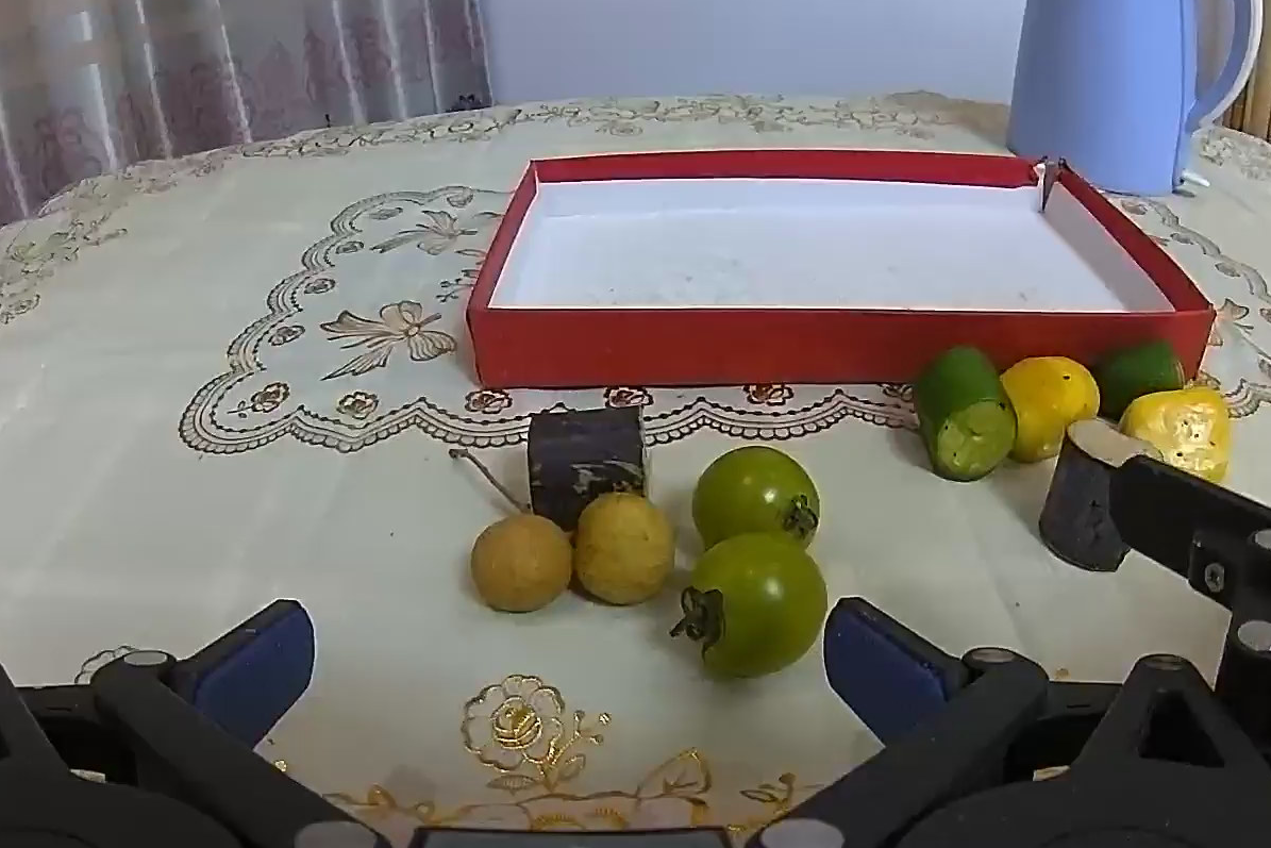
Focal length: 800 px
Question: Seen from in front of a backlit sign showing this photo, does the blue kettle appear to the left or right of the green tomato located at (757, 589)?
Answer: Right.

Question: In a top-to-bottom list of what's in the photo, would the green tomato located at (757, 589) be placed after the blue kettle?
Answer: Yes.

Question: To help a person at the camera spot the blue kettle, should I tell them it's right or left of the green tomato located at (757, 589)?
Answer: Right.

